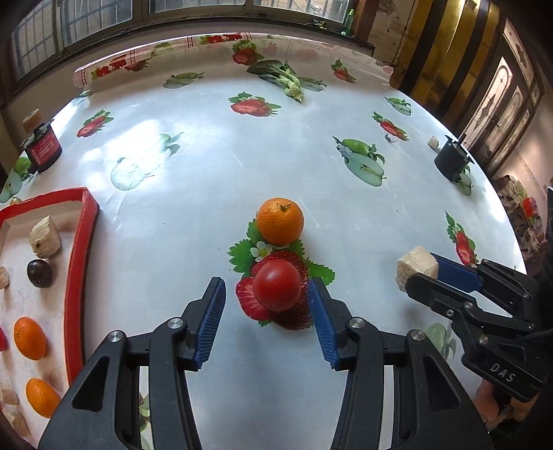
Robot gripper fingers open to 60 mm: is the orange located at column 280, row 221 narrow enough to fit between them?
yes
What is the camera-frame offset (left/right, up/down, forward/back) of the orange located at column 280, row 221 relative to the red tomato located at column 277, row 286? Report lengths in mm.
right by 4, then up by 38, then forward by 29
